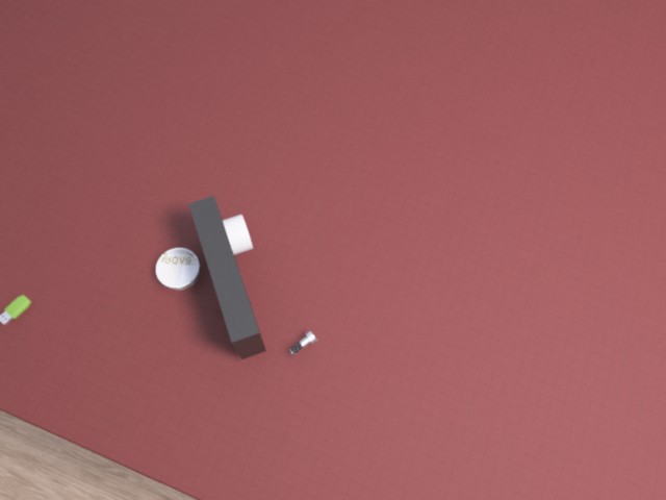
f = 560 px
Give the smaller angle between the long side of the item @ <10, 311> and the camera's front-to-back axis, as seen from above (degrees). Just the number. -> 36
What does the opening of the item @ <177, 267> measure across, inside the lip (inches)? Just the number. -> 1.9
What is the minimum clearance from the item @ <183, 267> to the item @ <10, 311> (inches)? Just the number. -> 6.2
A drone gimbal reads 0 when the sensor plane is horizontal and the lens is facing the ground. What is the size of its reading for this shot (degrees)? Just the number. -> 23
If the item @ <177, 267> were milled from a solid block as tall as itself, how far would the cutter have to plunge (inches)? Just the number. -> 0.4
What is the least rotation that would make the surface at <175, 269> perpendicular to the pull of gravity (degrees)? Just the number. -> 0
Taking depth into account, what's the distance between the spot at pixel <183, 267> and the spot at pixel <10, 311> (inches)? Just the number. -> 8.3
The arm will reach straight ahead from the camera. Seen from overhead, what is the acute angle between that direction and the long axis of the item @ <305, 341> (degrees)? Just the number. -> 48
